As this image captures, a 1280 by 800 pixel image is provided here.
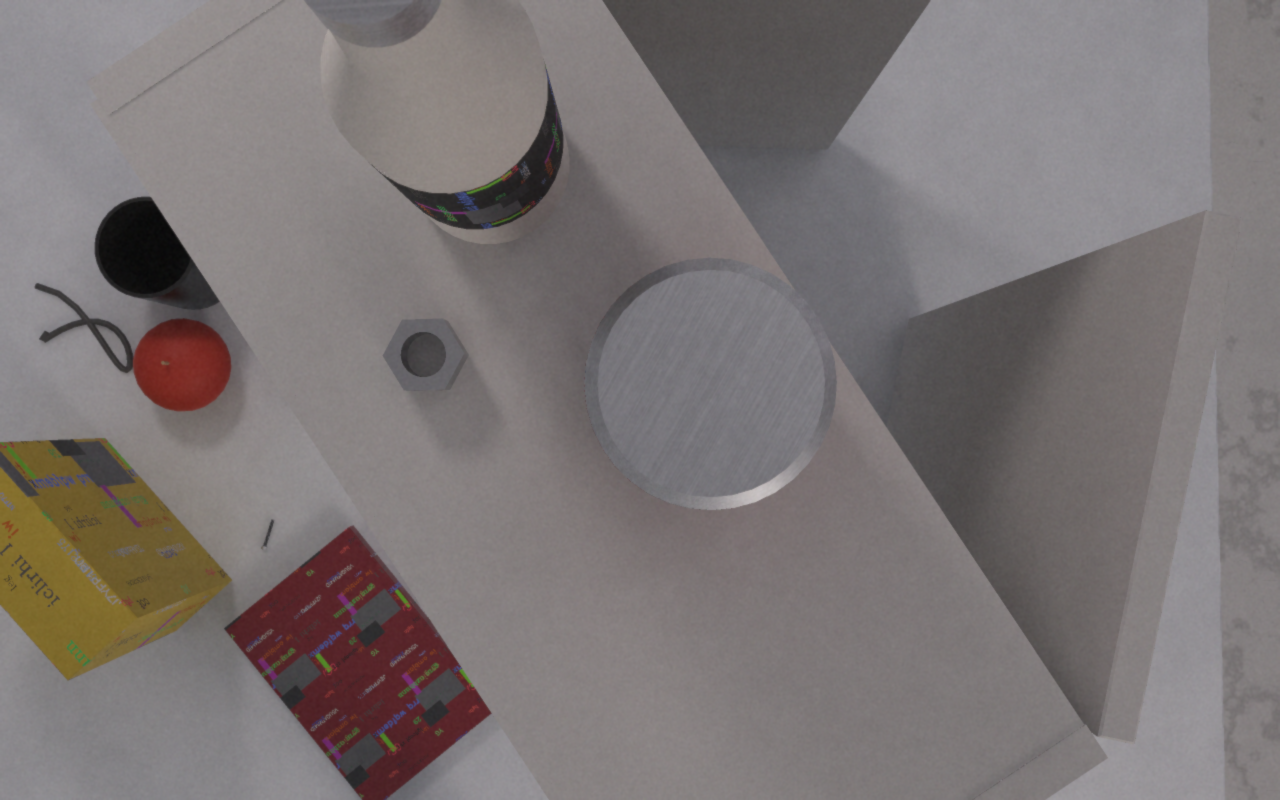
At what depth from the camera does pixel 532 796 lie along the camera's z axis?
1.069 m

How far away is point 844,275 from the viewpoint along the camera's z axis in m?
1.073

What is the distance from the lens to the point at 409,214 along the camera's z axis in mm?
505

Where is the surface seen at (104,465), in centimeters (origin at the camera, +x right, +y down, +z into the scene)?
(-40.4, 4.9, 102.5)

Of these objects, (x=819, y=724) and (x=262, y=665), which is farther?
(x=262, y=665)

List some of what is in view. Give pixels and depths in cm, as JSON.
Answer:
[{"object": "nut", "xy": [402, 346], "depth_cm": 49.1}]

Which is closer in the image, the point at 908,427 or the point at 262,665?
the point at 908,427

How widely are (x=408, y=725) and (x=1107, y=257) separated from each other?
0.670 m

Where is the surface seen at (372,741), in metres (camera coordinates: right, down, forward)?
(-0.207, 0.265, 1.053)

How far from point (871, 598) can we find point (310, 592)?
0.653 meters

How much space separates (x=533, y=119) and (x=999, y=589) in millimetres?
398

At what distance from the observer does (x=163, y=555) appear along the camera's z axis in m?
0.987

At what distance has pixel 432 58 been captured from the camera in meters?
0.310

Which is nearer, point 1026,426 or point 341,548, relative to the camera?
point 1026,426

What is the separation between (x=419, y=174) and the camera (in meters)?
0.364

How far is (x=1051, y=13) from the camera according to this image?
1075 millimetres

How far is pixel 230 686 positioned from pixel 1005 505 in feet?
2.161

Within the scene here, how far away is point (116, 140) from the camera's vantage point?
0.505 meters
